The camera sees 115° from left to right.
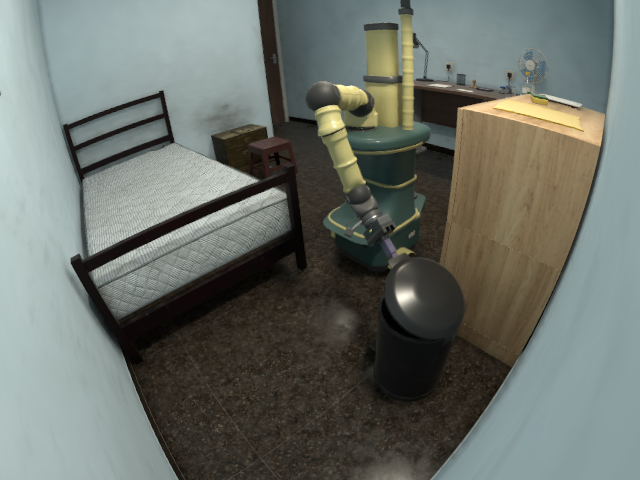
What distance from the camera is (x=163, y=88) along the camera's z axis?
8.078 feet

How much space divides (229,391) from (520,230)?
111.9cm

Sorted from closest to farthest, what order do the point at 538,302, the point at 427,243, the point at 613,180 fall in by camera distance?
the point at 613,180 → the point at 538,302 → the point at 427,243

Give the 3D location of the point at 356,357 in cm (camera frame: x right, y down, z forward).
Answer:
(13.9, 44.8, 115.2)

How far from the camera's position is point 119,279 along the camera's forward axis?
1.03m

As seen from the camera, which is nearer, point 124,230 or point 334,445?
point 334,445

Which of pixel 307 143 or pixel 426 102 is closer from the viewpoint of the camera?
pixel 426 102

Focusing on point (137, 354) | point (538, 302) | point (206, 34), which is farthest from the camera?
point (206, 34)

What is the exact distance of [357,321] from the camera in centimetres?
130.6

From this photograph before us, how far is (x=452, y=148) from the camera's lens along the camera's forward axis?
2868 mm

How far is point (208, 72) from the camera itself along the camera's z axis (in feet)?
8.79

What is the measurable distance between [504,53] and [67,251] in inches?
124.35

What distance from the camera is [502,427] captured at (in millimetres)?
121

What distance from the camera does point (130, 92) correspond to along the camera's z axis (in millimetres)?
2271

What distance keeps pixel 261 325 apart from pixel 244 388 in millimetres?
318

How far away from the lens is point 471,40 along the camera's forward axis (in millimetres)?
2178

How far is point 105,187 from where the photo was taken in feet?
6.20

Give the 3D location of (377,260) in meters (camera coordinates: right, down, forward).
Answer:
(0.264, 0.094, 1.445)

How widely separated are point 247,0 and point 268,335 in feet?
10.39

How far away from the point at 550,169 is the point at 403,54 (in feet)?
2.29

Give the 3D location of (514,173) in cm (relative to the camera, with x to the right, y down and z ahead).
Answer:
(53.8, -18.4, 75.4)

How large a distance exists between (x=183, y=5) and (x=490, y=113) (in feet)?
9.53

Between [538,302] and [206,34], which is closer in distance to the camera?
[538,302]
